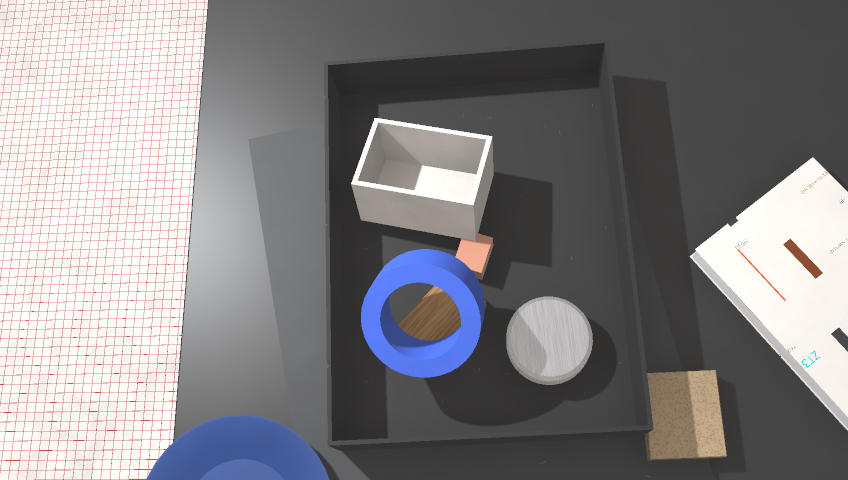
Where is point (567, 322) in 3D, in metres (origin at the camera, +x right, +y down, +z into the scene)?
(0.142, 0.082, 0.884)

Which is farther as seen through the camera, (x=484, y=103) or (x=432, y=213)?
(x=484, y=103)

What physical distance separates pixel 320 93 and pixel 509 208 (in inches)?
10.18

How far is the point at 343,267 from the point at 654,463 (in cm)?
37.4

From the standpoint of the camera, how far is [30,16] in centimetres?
187.2

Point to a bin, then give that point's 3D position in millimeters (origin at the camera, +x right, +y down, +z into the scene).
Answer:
[424, 171], at (1, -74, 965)

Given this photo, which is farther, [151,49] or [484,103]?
[151,49]

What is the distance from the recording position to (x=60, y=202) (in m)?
1.740

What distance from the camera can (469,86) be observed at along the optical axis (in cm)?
100.7

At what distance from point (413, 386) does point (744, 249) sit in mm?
363

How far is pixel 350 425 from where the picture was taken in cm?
90.7

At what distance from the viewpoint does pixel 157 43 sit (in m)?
1.826

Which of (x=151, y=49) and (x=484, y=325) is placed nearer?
(x=484, y=325)

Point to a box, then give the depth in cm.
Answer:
(685, 416), 86.2 cm

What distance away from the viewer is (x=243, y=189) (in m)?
0.999

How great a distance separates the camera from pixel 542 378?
2.861 feet

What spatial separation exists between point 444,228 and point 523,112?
0.176 m

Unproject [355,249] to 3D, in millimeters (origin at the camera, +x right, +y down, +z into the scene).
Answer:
(-74, 10, 962)

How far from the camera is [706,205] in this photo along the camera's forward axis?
3.107 feet
